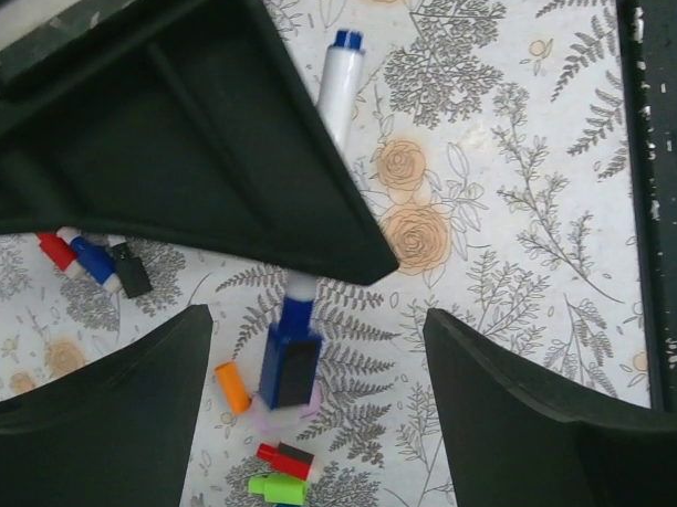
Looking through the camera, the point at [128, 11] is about 8 cm away.
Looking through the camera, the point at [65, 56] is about 8 cm away.
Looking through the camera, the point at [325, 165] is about 12 cm away.
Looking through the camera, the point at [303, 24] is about 26 cm away.
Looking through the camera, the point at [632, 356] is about 26 cm away.
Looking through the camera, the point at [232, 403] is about 28 cm away.
